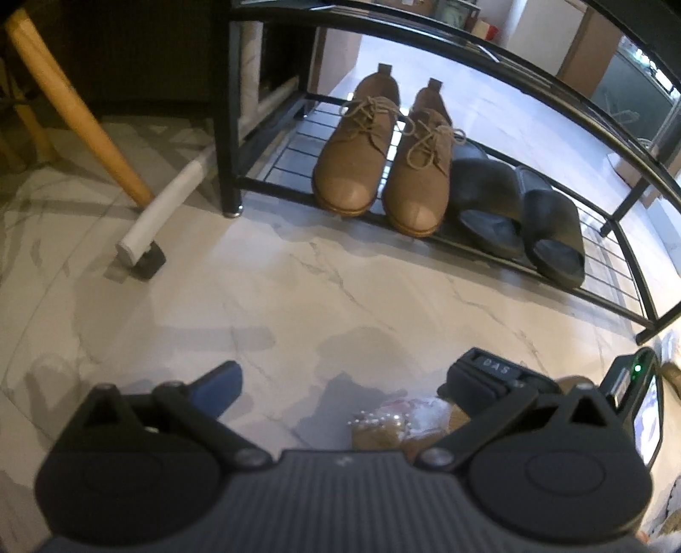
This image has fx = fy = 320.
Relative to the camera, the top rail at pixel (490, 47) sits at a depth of 0.328m.
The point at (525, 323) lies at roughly 0.369m from the camera.
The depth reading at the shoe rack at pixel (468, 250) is 0.351m.
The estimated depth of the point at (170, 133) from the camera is 0.466m.
